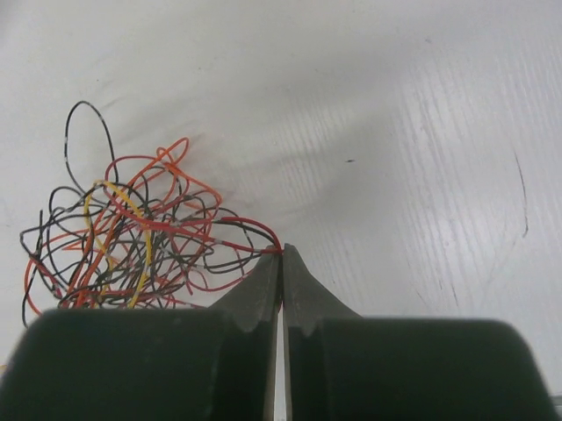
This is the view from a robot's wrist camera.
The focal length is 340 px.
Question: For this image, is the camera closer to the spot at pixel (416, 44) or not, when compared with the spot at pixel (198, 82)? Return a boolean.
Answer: True

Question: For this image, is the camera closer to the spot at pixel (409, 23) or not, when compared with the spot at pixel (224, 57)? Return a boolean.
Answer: True

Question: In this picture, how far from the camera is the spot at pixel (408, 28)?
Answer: 18.5 cm

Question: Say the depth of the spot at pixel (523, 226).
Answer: 19.5 cm

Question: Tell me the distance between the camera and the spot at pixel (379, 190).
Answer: 21.0 cm

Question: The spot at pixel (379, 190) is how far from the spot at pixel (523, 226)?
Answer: 8.4 cm

